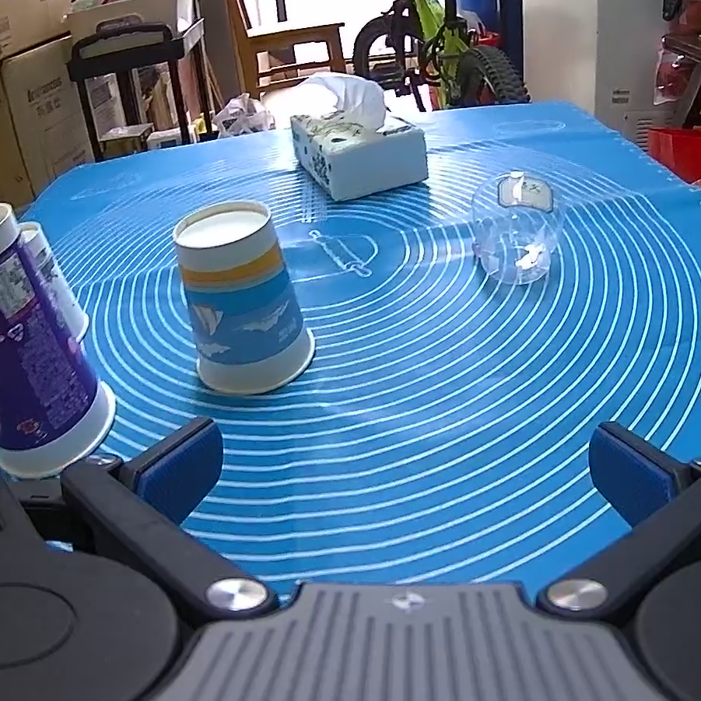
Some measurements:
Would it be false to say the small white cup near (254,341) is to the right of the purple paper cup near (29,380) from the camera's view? No.
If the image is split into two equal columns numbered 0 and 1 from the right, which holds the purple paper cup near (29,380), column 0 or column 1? Column 1.
